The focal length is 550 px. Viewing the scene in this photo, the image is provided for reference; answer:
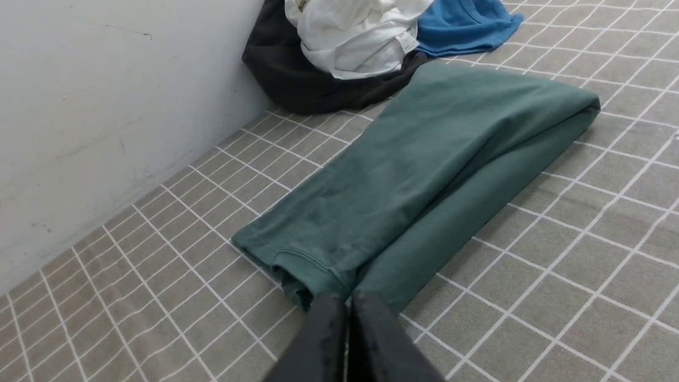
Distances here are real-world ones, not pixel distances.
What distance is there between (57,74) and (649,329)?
2.187ft

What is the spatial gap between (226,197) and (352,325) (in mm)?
611

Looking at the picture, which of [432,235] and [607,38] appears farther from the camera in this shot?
[607,38]

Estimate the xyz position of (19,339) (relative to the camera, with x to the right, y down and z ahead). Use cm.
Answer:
(-36.3, 16.8, 62.6)

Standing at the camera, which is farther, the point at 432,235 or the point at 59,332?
the point at 59,332

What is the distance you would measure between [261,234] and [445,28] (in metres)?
0.399

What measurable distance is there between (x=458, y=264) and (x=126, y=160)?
50.5cm

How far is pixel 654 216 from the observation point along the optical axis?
428mm

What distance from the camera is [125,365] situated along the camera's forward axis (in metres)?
0.525

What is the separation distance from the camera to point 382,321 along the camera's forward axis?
0.099m

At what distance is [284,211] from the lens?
0.606 m

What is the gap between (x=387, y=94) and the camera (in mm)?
734

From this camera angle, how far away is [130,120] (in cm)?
74.6

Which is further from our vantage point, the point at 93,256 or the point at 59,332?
the point at 93,256

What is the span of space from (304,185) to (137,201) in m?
0.287

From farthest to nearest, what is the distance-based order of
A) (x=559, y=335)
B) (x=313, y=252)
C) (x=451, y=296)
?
(x=313, y=252), (x=451, y=296), (x=559, y=335)

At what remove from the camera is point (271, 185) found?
2.223 ft

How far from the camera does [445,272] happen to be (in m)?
0.462

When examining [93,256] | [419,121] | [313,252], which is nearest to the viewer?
[313,252]

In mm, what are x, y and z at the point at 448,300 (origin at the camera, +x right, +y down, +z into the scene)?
(86, 87, 438)

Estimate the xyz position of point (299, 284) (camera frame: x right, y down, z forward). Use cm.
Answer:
(-3.5, 8.1, 47.5)

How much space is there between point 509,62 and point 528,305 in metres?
0.377

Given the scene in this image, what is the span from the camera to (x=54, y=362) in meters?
0.570
